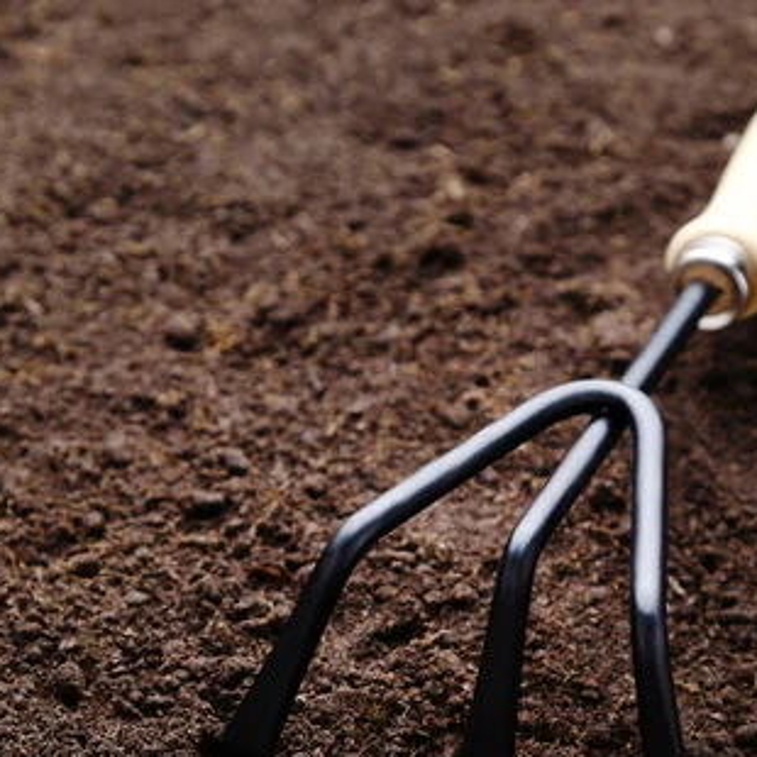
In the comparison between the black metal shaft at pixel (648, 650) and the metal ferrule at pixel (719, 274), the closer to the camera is the black metal shaft.
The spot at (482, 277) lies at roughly 22.5 inches from the camera.
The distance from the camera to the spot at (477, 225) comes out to 23.1 inches.
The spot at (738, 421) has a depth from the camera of 21.2 inches.
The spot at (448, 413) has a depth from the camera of 21.1 inches.
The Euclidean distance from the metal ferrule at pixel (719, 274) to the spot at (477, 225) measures 3.3 inches.
